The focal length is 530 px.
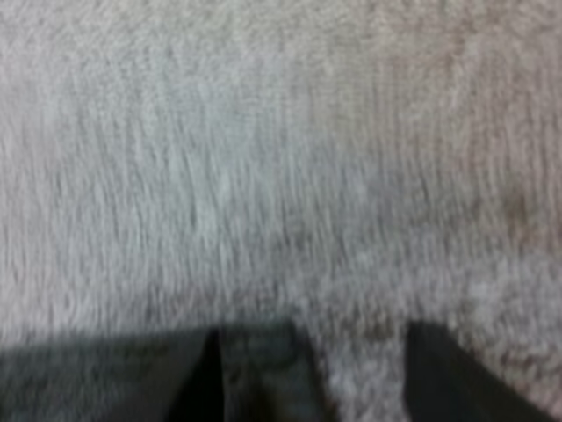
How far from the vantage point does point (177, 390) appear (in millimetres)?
92

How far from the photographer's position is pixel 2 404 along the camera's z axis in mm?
137

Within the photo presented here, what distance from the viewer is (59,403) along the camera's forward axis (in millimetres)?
133

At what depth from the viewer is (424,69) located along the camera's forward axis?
0.119m

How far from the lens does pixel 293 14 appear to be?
0.127 m

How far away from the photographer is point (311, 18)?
0.126 meters

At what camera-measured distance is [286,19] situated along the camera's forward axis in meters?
0.128

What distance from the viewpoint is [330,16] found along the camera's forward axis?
0.125m

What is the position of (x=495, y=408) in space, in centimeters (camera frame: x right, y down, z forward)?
(3.1, 2.8, 7.9)

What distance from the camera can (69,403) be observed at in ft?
0.435
